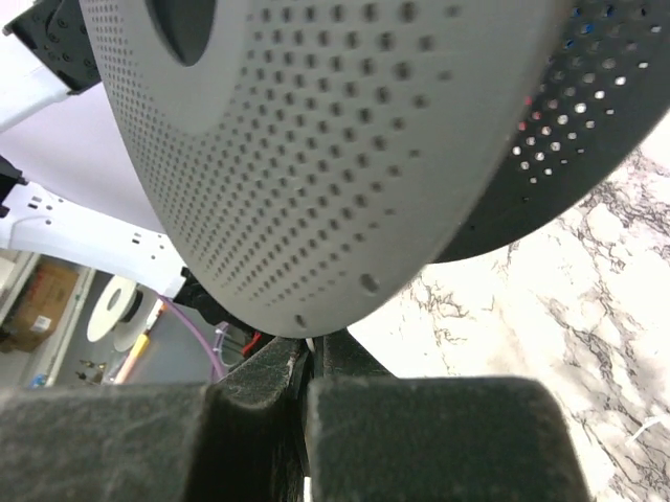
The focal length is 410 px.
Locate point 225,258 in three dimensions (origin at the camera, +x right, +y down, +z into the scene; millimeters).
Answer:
(-32, 1, 116)

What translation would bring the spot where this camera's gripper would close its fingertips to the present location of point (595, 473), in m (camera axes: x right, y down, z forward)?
(0.176, 0.126, 0.119)

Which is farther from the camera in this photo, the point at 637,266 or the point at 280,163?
the point at 637,266

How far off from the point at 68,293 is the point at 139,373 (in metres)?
1.949

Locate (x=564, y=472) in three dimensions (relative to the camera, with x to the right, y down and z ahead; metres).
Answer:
(0.016, 0.016, 0.029)

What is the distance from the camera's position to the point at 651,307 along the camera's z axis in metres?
0.292

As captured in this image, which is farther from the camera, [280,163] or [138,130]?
[138,130]

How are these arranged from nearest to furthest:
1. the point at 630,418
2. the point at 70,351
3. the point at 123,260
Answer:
the point at 630,418 < the point at 123,260 < the point at 70,351

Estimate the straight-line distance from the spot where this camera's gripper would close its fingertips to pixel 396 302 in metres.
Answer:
0.317

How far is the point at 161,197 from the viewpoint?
14.9 centimetres

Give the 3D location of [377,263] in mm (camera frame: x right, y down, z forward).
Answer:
(6, 1, 65)

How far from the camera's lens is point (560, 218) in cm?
37.3

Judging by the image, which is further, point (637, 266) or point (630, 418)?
point (637, 266)

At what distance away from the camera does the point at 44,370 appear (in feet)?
6.556

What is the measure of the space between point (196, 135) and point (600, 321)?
32.3cm

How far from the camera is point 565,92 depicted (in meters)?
0.091

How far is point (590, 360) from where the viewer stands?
0.302 metres

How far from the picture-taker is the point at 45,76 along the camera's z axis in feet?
0.992

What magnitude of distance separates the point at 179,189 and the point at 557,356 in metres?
0.307

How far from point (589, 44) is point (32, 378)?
2623 millimetres

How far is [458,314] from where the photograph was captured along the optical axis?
39.7 centimetres

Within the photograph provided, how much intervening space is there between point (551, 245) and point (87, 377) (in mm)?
2470

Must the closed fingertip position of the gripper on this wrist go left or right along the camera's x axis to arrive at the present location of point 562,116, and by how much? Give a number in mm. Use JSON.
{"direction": "right", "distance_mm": 57}

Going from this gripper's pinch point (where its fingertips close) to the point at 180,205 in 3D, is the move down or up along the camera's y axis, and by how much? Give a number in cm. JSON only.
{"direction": "up", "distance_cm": 3.6}

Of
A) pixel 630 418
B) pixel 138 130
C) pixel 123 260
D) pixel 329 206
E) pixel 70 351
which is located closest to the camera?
pixel 329 206

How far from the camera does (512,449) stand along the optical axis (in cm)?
3.0
